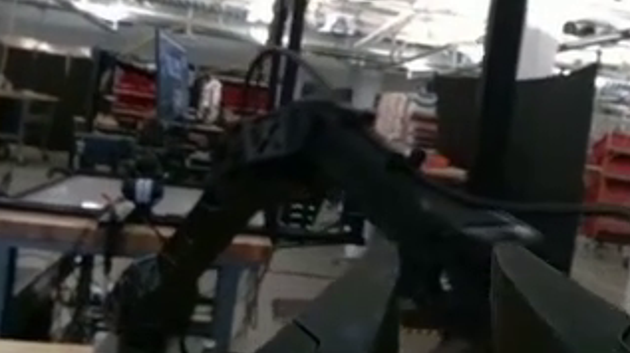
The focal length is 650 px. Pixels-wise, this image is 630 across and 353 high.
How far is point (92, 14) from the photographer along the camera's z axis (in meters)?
5.587

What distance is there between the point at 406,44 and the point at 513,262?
5.403m

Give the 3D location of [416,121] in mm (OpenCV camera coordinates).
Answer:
(719, -384, 4465)

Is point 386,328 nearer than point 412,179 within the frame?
Yes

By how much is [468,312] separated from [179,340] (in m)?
0.498

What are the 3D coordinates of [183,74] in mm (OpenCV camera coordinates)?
(-658, -525, 3379)

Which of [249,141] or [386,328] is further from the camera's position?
[249,141]

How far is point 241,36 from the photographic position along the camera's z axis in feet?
18.434

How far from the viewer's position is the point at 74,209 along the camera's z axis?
6.094ft

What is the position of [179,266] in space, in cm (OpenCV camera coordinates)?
(-13.3, 9.0, 66.8)

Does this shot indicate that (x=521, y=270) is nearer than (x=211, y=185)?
Yes

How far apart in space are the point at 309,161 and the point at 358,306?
41.0 centimetres

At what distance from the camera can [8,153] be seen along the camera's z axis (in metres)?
5.637

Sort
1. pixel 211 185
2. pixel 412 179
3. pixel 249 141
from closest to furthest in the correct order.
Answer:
pixel 412 179 → pixel 249 141 → pixel 211 185

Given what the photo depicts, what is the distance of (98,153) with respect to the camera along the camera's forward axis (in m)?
2.889

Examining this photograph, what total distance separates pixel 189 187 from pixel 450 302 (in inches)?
73.28

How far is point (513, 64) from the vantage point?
715 mm

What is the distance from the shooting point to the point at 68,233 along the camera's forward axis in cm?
170.4

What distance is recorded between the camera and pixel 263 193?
553mm

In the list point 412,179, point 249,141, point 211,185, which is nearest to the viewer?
point 412,179

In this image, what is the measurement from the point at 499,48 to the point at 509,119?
8.3 cm

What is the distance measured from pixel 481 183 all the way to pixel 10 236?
1363 mm

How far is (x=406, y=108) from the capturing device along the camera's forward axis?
180.19 inches
